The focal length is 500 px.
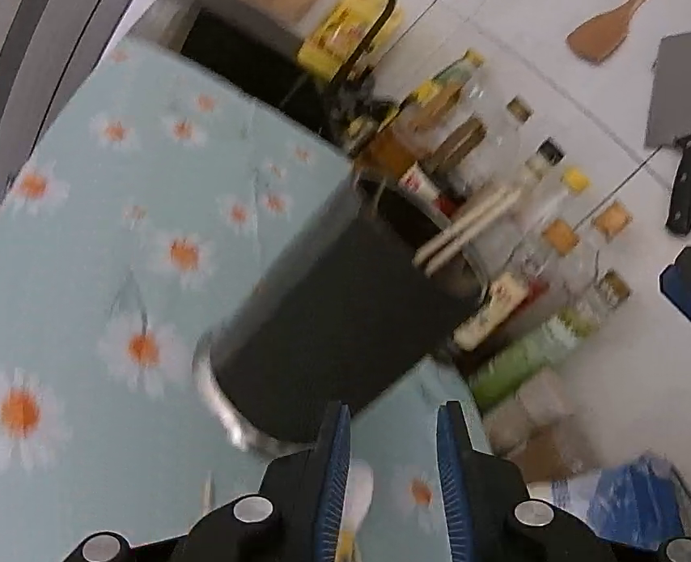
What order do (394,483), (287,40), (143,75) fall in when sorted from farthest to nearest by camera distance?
(287,40)
(143,75)
(394,483)

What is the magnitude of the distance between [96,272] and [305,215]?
291 mm

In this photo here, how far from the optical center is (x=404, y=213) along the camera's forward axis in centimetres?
30.9

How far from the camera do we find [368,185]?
282mm

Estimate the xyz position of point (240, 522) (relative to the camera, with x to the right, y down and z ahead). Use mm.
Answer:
(-18, 39, 75)

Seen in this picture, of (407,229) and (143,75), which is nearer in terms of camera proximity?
(407,229)

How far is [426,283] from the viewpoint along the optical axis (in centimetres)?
23.1

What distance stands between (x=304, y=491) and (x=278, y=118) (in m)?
0.695

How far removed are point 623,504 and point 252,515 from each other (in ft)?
1.306

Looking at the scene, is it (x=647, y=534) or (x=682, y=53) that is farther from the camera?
(x=682, y=53)

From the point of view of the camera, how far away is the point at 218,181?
0.490 m

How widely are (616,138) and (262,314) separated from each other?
1.663 feet

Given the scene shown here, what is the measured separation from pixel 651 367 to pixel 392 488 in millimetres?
285

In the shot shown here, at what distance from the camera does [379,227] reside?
231mm

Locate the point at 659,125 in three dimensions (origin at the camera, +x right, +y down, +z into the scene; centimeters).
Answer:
(36.6, -19.0, 48.8)

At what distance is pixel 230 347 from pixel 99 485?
0.377ft

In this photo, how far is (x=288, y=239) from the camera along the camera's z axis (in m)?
0.502

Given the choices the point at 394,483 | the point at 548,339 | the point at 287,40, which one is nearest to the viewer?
the point at 394,483

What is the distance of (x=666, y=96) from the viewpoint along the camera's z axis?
48.6 centimetres

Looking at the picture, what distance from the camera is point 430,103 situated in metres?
0.687

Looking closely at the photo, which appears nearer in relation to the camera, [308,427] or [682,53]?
[308,427]

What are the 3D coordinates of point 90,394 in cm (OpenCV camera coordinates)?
(-14.3, 6.1, 24.8)

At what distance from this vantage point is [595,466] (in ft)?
1.317
